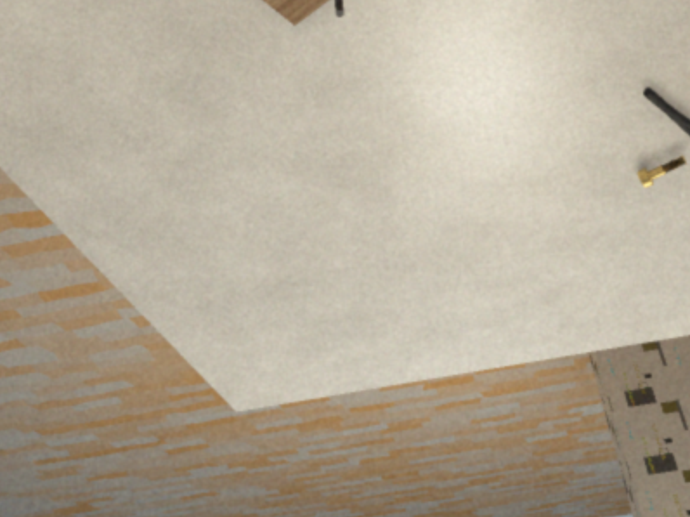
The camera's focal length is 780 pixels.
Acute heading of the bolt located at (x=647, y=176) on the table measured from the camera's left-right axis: 40 degrees
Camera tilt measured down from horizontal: 32 degrees
